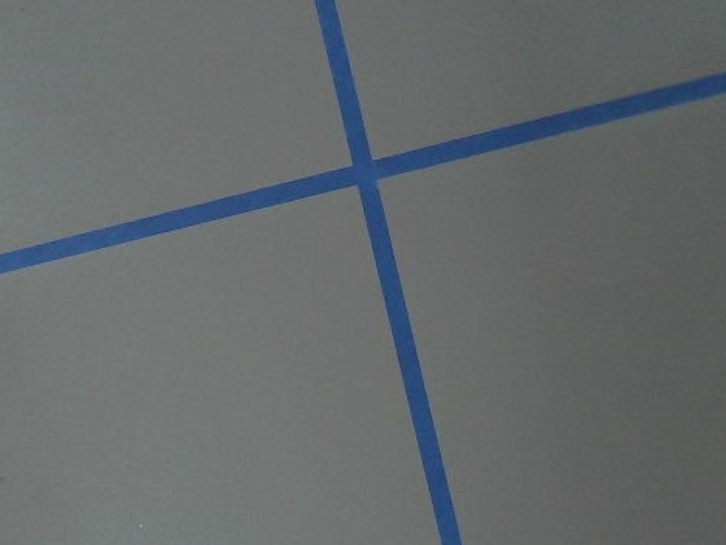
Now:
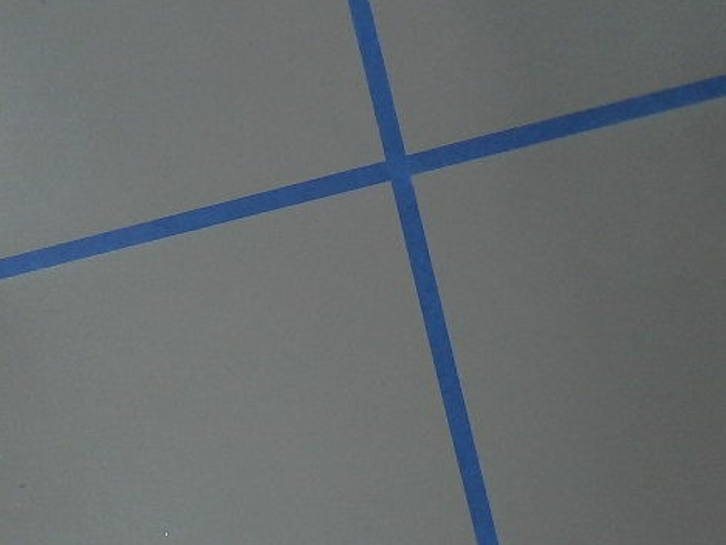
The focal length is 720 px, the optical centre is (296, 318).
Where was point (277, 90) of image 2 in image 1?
[249, 97]
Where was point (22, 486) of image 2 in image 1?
[1, 479]
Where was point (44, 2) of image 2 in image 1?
[23, 9]
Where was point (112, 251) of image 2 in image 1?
[89, 252]
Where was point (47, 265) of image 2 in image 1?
[26, 265]
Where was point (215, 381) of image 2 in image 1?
[189, 378]
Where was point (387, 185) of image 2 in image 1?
[354, 188]
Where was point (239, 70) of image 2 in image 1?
[212, 77]
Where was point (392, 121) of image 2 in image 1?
[359, 127]
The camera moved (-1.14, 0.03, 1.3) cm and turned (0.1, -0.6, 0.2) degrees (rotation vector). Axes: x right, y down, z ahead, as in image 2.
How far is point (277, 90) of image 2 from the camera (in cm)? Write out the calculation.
In image 1: (249, 97)
Lens distortion: small
Without the rotation = (249, 97) rotated by (-0.1, 0.6, -0.2) degrees = (256, 99)
Parallax in x = 256 - 277 = -21 px
Pixels from centre = 256 - 296 = -40 px
Depth = (focal length × move right - pixels from centre × move ahead) / parallax = (720 × (-1.14) - (-40) × 1.3) / (-21) = (-820.8 - (-52)) / (-21) = -768.8 / (-21) = 36.6 cm
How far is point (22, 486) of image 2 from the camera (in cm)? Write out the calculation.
In image 1: (1, 479)
Lens distortion: small
Without the rotation = (1, 479) rotated by (-0.1, 0.6, -0.2) degrees = (10, 481)
Parallax in x = 10 - 22 = -12 px
Pixels from centre = 10 - 296 = -286 px
Depth = (focal length × move right - pixels from centre × move ahead) / parallax = (720 × (-1.14) - (-286) × 1.3) / (-12) = (-820.8 - (-371.8)) / (-12) = -449 / (-12) = 37.4 cm
